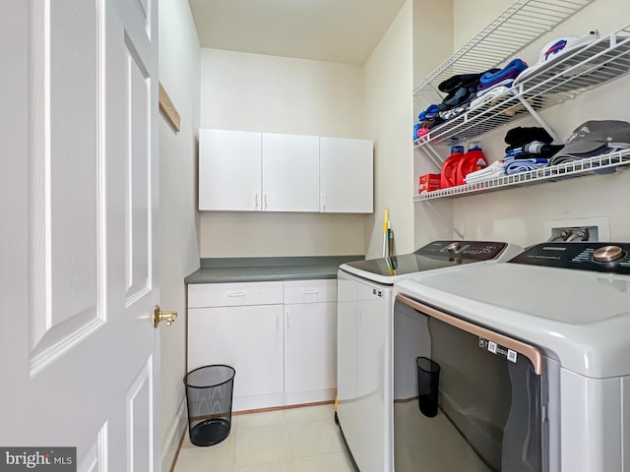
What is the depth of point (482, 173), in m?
1.338
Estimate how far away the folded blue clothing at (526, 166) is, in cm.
117.3
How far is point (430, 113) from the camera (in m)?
1.725
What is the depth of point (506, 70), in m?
1.255
